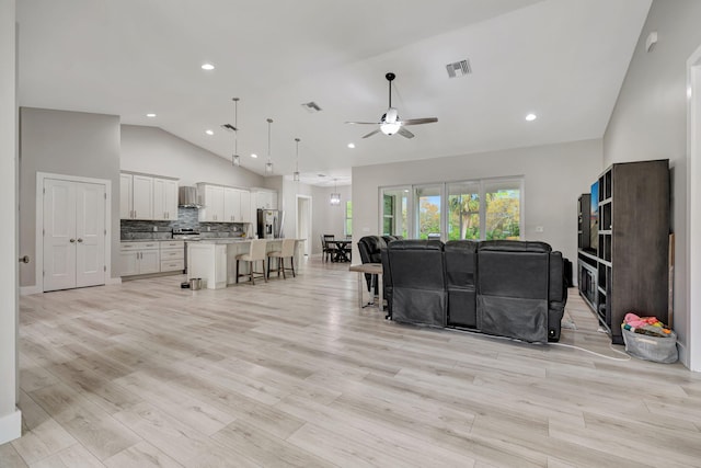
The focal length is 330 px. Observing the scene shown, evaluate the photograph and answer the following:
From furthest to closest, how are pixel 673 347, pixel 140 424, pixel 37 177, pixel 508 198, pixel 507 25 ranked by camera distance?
pixel 508 198, pixel 37 177, pixel 507 25, pixel 673 347, pixel 140 424

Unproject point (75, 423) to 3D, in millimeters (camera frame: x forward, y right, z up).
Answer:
(1865, -1561, -1074)

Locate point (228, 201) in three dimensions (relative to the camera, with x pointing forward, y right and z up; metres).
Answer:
(9.59, -3.56, 0.96)

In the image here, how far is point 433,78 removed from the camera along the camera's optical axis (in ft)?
16.7

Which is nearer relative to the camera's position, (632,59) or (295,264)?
(632,59)

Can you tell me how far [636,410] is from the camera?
77.9 inches

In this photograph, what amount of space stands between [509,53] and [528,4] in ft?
2.81

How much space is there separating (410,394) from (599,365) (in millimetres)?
1671

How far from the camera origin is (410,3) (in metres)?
3.39

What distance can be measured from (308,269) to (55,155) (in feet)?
18.6

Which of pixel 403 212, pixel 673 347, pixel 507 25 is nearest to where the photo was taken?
pixel 673 347

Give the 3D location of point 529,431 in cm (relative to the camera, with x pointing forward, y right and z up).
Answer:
(178, 97, -107)

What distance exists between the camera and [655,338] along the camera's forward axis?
267 centimetres

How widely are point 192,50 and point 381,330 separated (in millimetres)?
4240

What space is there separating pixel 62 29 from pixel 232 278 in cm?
433

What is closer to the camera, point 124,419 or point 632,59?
point 124,419

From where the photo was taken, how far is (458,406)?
2.04 meters

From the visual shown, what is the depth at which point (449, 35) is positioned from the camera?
4.18 m

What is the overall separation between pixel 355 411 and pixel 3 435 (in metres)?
1.82

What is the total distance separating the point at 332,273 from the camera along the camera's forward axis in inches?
321

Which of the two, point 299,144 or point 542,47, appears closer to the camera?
point 542,47

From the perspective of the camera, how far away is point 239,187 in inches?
393

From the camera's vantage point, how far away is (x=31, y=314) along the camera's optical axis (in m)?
4.30
